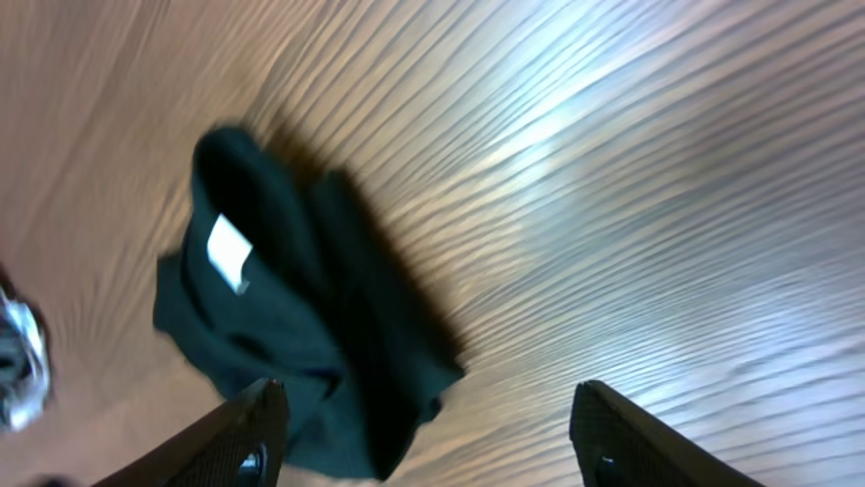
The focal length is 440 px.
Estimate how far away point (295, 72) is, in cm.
27.2
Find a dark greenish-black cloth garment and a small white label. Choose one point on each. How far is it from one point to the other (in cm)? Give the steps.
Dark greenish-black cloth garment: at (326, 326), depth: about 24.1 cm
Small white label: at (230, 248), depth: about 23.4 cm
Gap across the image: about 6.6 cm
Depth gap = 24.1 - 23.4 = 0.7 cm
Distance = sqrt(gap across the image^2 + depth gap^2) = sqrt(6.6^2 + 0.7^2) = 6.6 cm
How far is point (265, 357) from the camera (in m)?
0.267
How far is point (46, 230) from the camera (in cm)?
46.1
